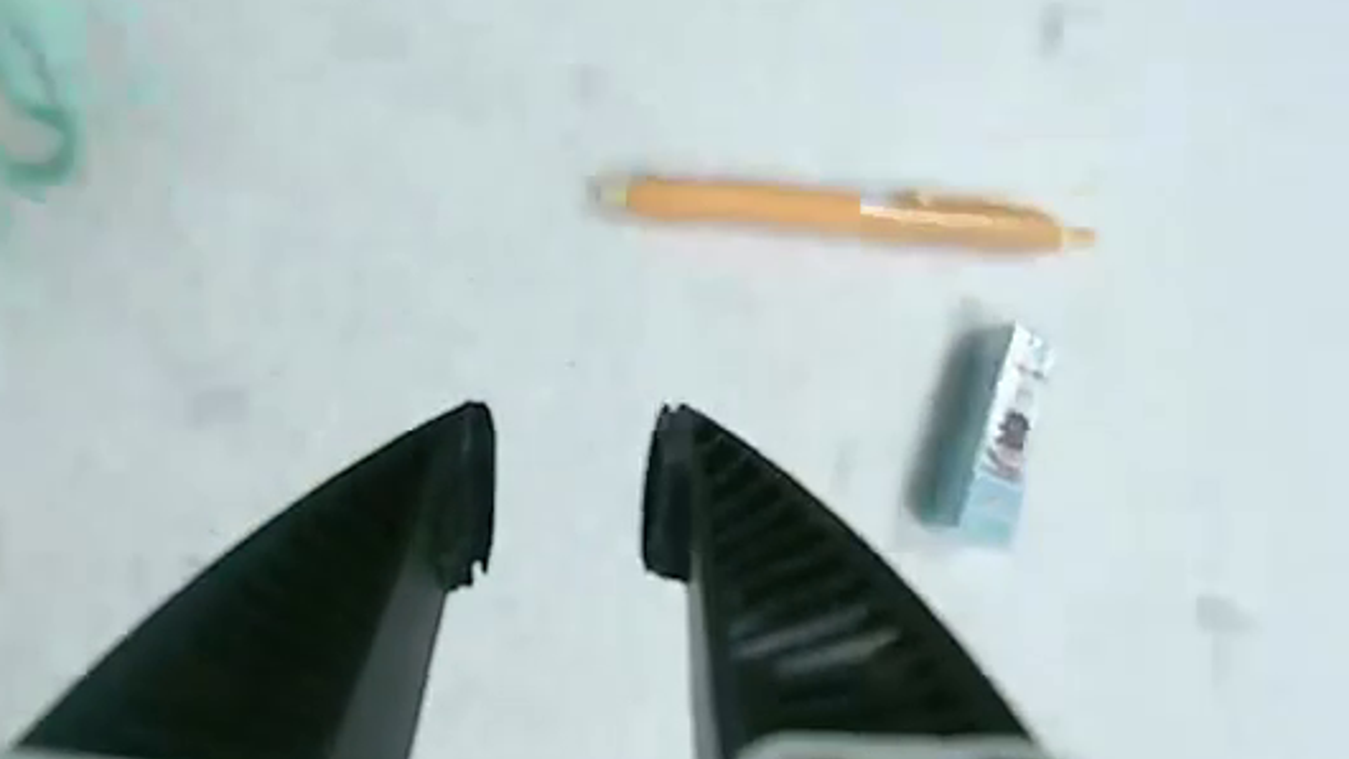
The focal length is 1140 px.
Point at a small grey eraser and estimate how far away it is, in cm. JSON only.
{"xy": [981, 434], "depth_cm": 32.8}
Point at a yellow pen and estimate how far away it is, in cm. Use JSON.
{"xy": [841, 210], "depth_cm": 33.5}
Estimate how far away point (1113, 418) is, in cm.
35.3
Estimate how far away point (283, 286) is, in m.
0.29
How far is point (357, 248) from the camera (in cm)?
30.0
